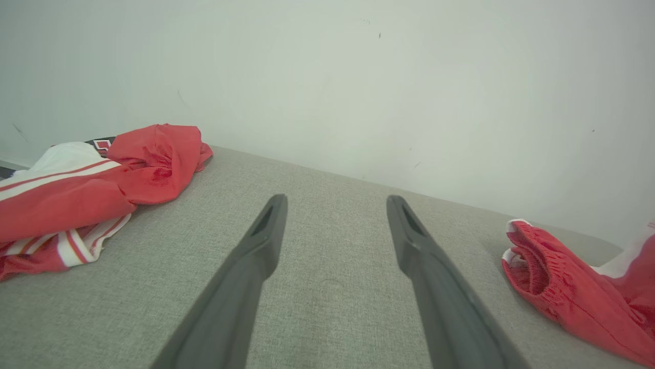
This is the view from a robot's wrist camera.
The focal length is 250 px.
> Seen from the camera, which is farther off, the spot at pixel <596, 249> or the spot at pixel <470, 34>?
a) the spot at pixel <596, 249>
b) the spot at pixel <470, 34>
b)
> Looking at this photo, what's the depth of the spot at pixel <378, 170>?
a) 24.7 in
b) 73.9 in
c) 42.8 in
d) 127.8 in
a)
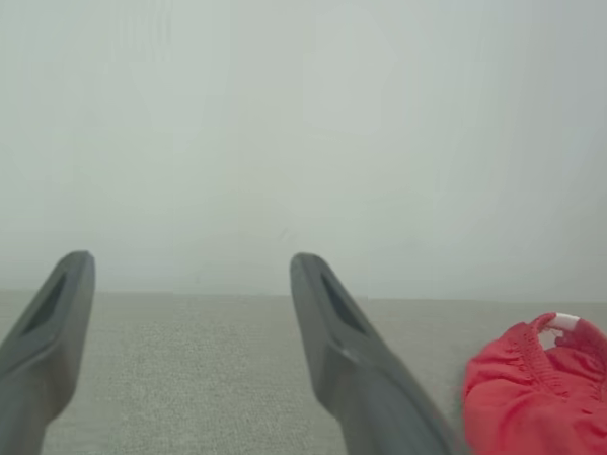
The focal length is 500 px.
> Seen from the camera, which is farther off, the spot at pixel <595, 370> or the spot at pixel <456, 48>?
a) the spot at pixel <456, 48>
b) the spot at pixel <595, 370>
a)
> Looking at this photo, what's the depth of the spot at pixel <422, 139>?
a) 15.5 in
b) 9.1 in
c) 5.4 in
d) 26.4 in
d)
